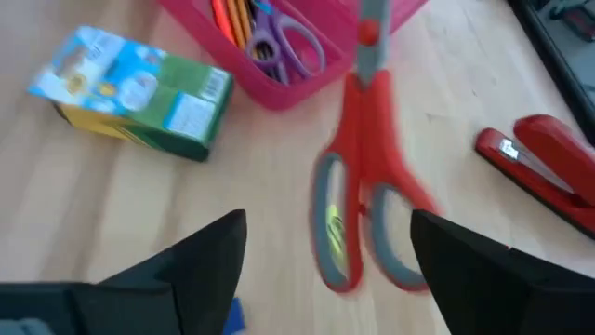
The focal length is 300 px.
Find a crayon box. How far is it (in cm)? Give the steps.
Position in the image: (131, 92)
Edges: (48, 65), (219, 120)
Size in the image = sqrt((219 - 48)^2 + (120 - 65)^2) = 180 px
Real size ≈ 11.8 cm
Distance = focal length * real size / size in the image = 300 * 11.8 / 180 = 19.7 cm
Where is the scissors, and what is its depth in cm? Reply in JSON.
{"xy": [364, 149], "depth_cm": 12.3}
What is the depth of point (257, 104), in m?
0.270
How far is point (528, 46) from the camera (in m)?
0.474
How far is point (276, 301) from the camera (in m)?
0.199
